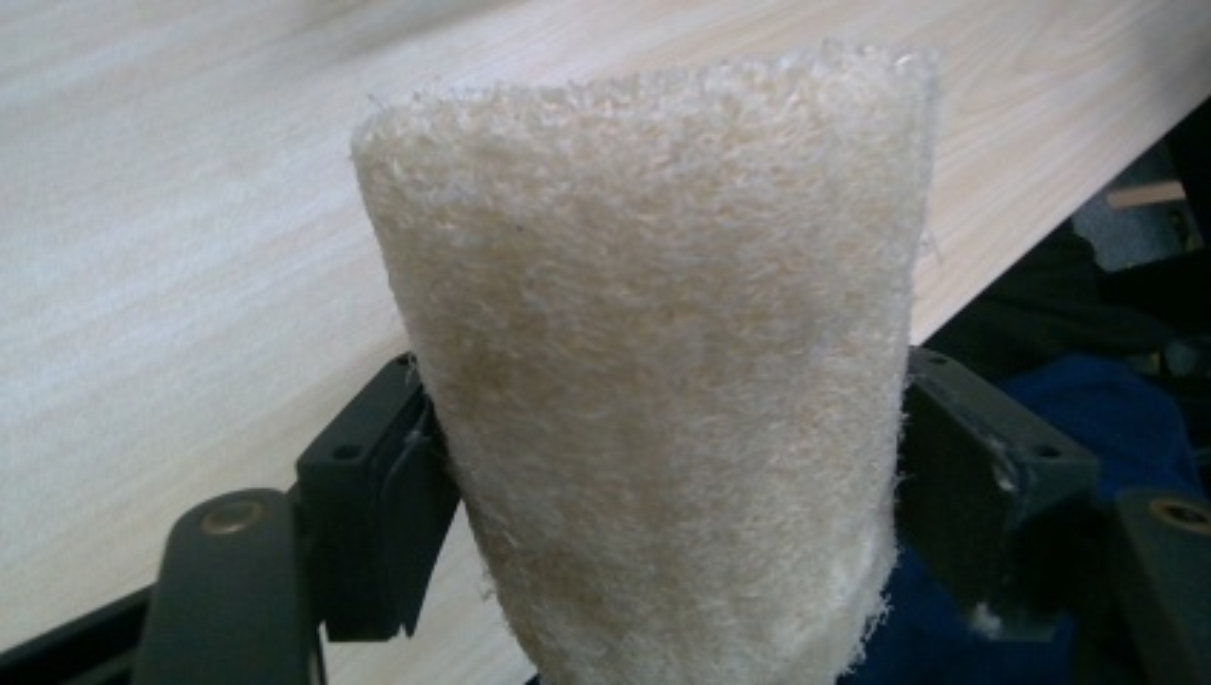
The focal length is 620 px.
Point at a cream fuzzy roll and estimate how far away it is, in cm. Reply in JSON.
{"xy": [649, 229], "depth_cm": 5.2}
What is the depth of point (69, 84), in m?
0.15
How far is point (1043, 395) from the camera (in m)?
0.34
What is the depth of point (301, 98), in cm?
16.5
